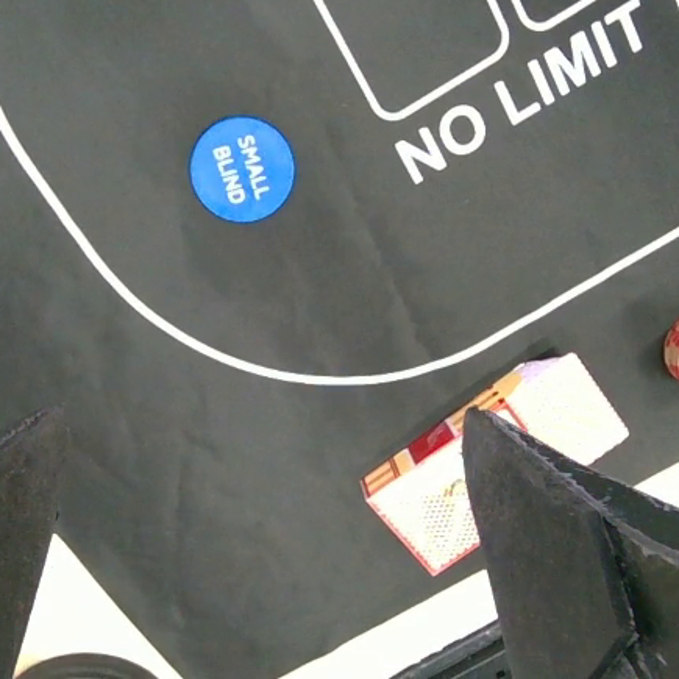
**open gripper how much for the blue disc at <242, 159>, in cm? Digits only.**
5

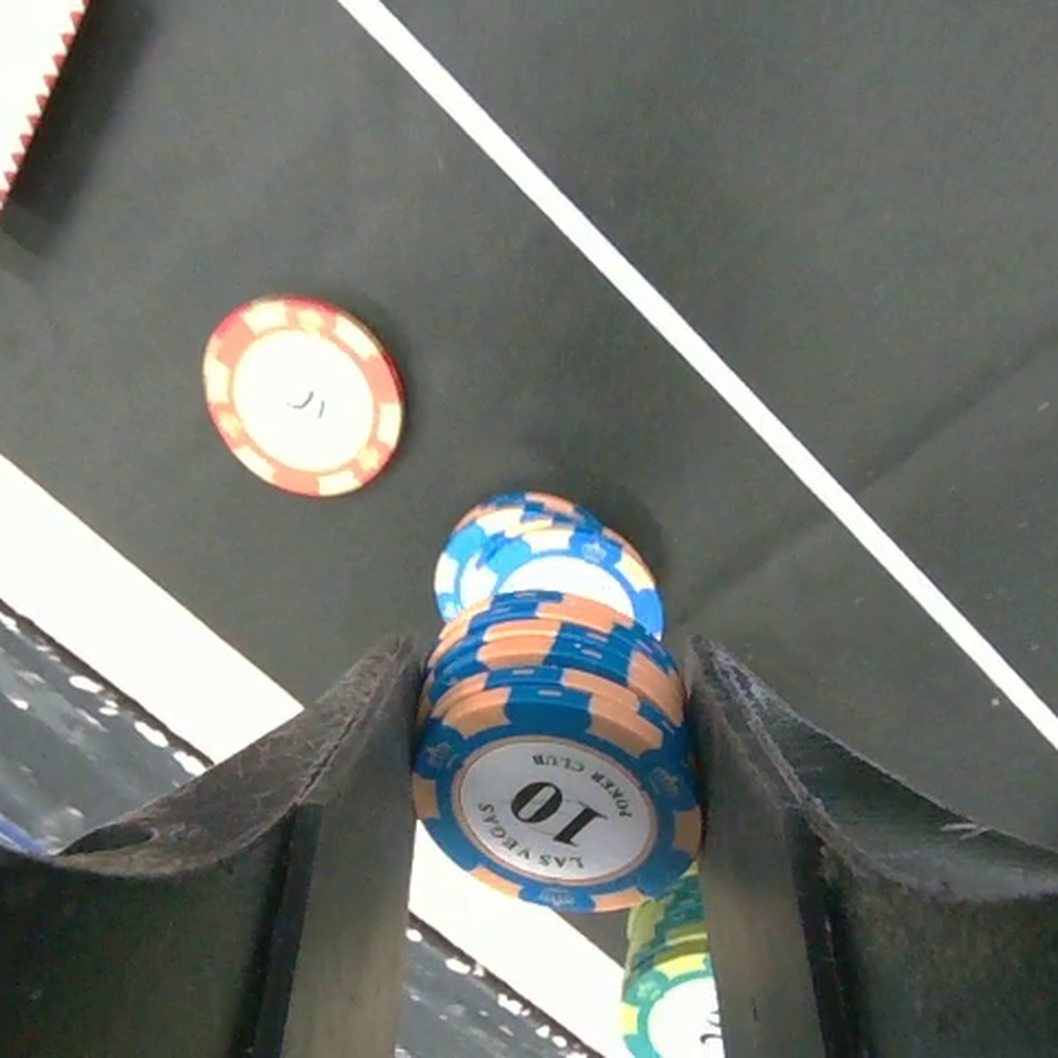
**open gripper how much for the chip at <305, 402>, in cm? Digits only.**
4

